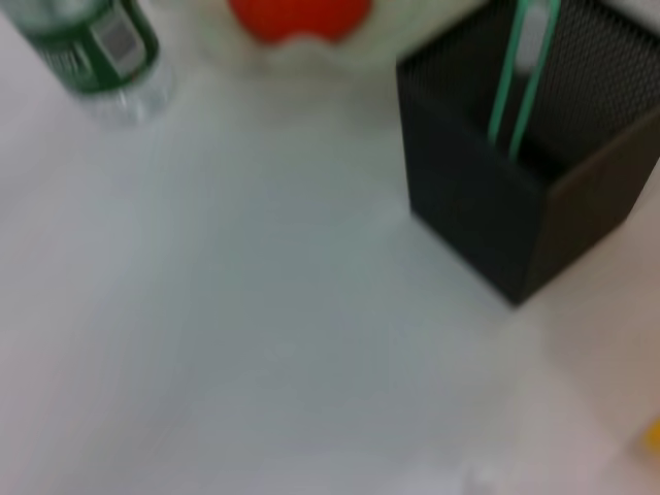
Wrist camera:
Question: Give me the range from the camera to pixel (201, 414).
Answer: Approx. 26.9 cm

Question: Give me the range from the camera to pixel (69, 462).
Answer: Approx. 26.8 cm

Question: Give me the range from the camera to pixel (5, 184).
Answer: Approx. 34.1 cm

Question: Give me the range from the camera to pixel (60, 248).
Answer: Approx. 31.7 cm

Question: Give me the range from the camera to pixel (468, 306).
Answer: Approx. 27.2 cm

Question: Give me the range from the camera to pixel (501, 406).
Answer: Approx. 25.2 cm

